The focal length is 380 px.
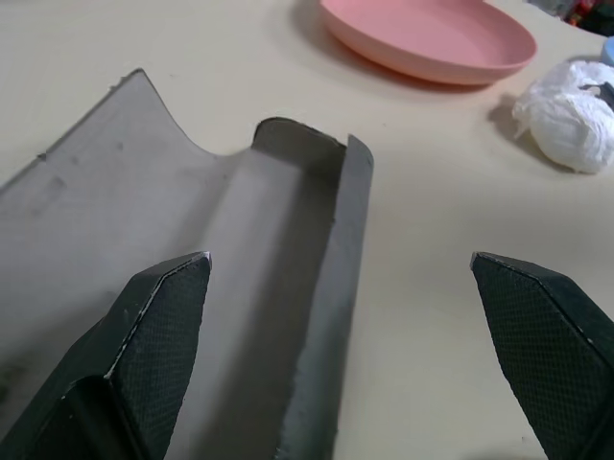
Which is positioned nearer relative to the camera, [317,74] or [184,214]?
[184,214]

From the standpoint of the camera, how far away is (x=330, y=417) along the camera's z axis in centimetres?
9.6

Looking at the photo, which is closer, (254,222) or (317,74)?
(254,222)

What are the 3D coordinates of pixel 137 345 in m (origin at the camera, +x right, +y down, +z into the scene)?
(-0.028, 0.019, 0.063)

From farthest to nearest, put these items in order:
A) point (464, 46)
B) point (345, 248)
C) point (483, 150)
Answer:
point (464, 46) → point (483, 150) → point (345, 248)

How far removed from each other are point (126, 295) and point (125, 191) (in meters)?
0.090

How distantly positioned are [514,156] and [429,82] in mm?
92

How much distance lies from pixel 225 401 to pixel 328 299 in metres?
0.043

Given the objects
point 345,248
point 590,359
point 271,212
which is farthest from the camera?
point 271,212

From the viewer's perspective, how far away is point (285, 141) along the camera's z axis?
0.179 metres

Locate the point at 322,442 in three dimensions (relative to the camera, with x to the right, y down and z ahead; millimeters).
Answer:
(4, 51, 91)

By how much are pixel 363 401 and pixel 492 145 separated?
20.1cm

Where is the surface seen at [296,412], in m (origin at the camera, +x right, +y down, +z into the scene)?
(-0.002, 0.043, 0.089)

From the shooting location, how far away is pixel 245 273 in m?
0.144

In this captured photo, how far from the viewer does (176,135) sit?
18.4 cm

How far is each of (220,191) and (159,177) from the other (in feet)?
0.089

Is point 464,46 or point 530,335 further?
point 464,46

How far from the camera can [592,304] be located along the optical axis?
0.068 metres

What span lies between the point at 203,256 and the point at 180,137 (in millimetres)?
109

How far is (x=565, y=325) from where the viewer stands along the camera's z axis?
0.066 meters

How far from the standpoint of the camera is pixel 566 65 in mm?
264

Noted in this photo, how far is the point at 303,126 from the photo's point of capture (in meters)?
0.172

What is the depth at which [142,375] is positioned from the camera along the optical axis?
6.4 cm
